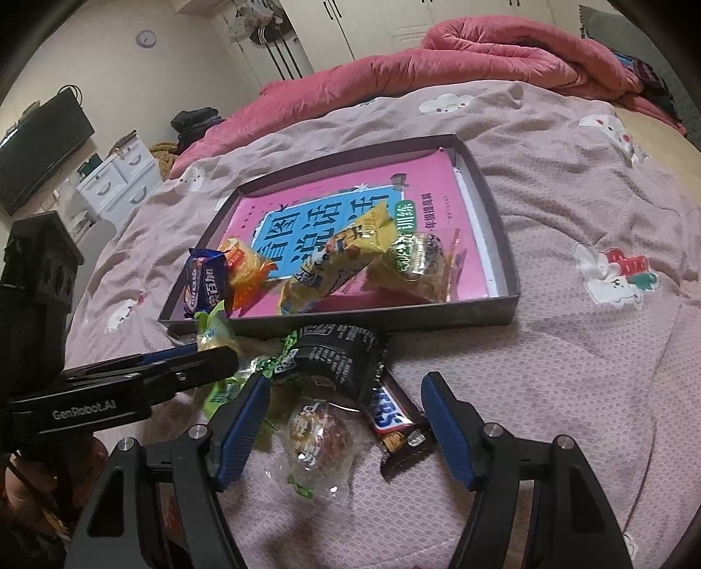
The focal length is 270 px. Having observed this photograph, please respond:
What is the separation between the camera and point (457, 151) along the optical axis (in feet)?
0.794

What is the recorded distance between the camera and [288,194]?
0.323 metres

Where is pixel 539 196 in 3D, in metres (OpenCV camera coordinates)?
(0.166, -0.095, 0.174)

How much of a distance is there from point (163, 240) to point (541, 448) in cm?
50.7

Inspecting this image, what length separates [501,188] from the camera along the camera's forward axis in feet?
0.656

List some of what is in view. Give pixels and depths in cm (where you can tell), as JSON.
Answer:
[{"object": "clear-wrapped round snack", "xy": [314, 433]}, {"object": "chocolate bar", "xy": [393, 419], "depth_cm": 12.6}]

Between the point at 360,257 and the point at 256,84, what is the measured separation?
3.565m

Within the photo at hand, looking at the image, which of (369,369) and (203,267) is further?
(203,267)

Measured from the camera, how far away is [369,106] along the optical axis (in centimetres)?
40.2

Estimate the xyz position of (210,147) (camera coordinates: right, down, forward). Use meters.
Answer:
(-0.378, -0.439, 0.580)

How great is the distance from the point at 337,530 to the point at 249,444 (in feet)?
0.251

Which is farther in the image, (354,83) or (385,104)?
(354,83)

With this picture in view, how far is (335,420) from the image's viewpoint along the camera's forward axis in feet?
0.413

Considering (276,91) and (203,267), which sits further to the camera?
(276,91)

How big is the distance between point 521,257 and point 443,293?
7.5 cm

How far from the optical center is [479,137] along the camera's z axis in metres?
0.252

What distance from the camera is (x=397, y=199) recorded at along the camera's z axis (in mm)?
243

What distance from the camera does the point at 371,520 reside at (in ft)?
0.343
